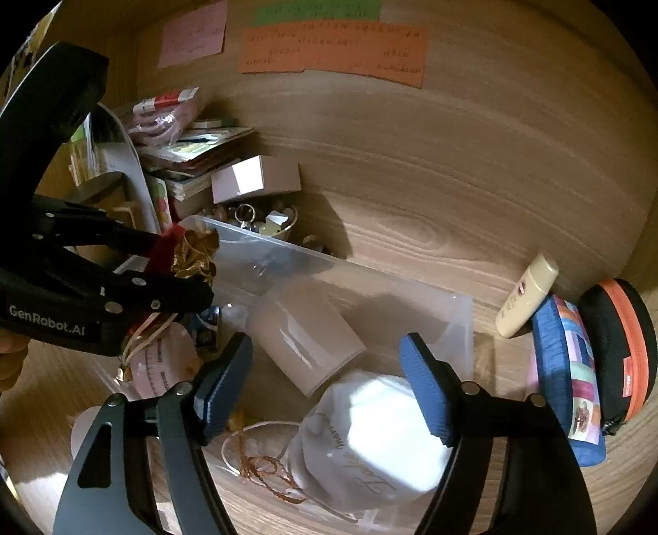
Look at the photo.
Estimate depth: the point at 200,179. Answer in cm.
I'd estimate 23 cm.

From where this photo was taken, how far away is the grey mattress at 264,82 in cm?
I don't see a grey mattress.

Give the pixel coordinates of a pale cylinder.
304,341

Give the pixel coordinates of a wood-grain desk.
432,230

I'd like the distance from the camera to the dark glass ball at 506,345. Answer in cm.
I don't see the dark glass ball anywhere in the frame.

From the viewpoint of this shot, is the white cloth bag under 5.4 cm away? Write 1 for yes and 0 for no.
0

